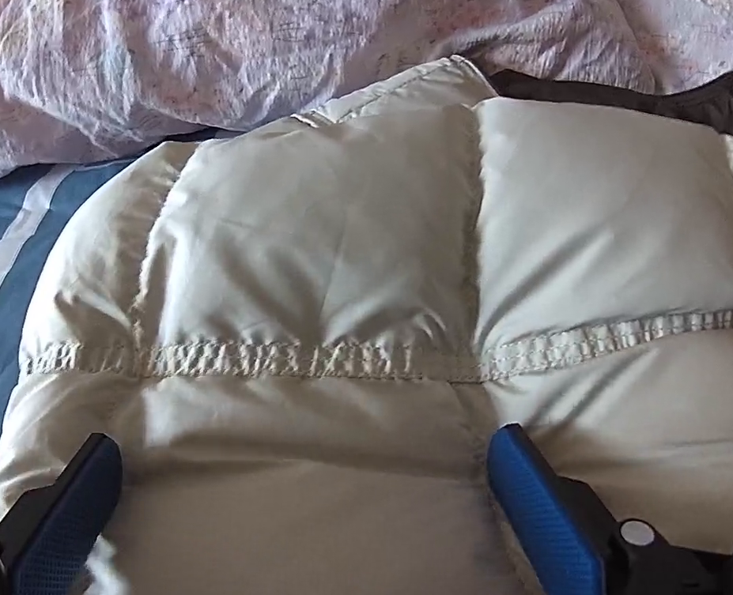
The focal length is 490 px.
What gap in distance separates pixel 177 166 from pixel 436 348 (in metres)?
0.100

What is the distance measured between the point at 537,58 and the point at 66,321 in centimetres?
25.9

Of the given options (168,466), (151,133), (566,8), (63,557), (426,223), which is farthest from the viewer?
(151,133)

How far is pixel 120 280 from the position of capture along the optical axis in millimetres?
126

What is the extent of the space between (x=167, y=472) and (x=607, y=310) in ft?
0.377

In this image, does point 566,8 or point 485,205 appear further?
point 566,8

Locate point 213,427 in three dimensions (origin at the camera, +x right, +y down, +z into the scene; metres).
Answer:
(-0.035, 0.031, 0.107)

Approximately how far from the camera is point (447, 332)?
0.405 feet

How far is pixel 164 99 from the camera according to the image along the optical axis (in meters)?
0.238

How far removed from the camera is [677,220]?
10.9 cm

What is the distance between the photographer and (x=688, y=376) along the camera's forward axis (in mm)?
100

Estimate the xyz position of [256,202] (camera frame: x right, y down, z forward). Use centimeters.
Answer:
(-2.9, -2.6, 12.7)

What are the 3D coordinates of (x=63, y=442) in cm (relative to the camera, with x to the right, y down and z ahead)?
(-7.5, 3.7, 10.0)

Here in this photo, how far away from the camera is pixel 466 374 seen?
0.404 feet

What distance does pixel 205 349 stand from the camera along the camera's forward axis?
0.117 m

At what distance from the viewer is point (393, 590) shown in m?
0.088

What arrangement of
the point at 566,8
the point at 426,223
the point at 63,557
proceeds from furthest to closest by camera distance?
the point at 566,8 → the point at 426,223 → the point at 63,557

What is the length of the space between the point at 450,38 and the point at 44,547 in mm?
274

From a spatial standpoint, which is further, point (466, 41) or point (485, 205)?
point (466, 41)

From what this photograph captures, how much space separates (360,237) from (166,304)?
0.054 m

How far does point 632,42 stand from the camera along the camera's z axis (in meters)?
0.240

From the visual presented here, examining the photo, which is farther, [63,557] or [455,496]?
[455,496]

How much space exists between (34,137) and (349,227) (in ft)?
0.830
